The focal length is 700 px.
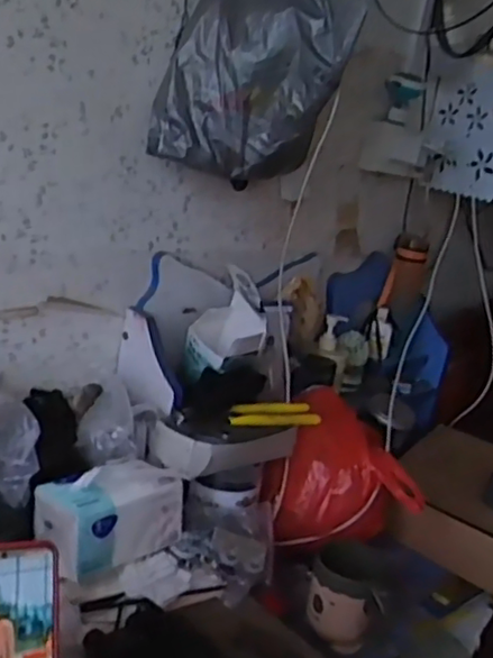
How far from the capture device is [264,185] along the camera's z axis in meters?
1.090

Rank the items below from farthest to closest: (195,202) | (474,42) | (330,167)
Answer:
1. (330,167)
2. (474,42)
3. (195,202)

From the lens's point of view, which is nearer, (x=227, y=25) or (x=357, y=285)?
(x=227, y=25)

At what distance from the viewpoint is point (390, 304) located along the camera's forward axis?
136.5 cm

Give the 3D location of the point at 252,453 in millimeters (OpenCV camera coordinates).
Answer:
(8, 173, 985)

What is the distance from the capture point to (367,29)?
118.2 cm

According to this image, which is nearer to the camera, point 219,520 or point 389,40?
point 219,520

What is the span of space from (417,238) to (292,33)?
2.070 feet

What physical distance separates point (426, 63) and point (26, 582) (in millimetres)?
1153

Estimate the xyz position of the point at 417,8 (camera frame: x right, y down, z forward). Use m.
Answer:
(0.295, -0.555, 1.176)

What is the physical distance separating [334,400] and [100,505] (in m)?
0.395

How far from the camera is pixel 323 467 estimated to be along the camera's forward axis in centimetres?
96.6

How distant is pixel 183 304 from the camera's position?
1.038m

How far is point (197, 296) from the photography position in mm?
1049

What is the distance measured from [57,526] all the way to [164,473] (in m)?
0.129

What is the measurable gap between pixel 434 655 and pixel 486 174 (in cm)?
83.7

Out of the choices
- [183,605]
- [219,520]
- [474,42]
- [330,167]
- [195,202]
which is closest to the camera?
[183,605]

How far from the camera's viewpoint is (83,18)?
0.803m

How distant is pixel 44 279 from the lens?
2.875ft

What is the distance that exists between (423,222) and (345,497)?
0.644 metres

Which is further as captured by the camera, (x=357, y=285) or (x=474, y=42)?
(x=357, y=285)

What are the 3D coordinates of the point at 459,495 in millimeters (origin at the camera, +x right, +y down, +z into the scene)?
(336, 262, 1105)

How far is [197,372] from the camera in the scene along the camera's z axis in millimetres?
1008
